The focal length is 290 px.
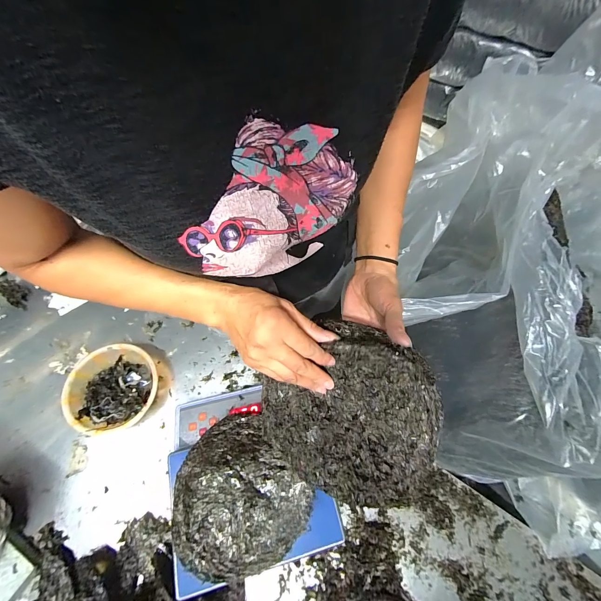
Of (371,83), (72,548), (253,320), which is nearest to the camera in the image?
(371,83)

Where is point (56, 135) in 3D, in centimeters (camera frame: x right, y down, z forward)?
(-12.7, -8.5, 15.1)

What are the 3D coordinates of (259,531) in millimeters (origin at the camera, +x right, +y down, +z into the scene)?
(-60, 335, 423)

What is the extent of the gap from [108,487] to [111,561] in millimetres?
125

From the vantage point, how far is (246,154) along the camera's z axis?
20.2 centimetres

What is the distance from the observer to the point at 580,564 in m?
0.590

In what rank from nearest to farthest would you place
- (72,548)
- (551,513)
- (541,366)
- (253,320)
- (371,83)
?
(371,83) < (253,320) < (541,366) < (72,548) < (551,513)

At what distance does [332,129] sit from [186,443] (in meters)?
0.592

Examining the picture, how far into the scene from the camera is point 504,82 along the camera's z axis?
1.031 metres

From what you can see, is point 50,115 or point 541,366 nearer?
point 50,115

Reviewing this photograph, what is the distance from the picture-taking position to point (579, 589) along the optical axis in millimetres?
577

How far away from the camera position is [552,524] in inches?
24.06

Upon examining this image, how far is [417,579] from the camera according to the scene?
0.568m

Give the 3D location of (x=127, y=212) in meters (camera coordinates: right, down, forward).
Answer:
(-0.118, -0.060, 0.199)

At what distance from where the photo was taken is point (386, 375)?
31.0 centimetres

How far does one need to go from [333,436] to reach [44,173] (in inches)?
13.59

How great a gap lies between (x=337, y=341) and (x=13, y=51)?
11.48 inches

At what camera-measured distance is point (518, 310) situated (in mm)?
495

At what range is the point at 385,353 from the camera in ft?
0.973

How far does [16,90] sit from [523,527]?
0.962 m

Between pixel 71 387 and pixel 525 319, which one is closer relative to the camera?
pixel 525 319

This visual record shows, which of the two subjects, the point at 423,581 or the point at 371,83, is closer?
the point at 371,83

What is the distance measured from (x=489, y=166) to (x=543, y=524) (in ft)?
2.639
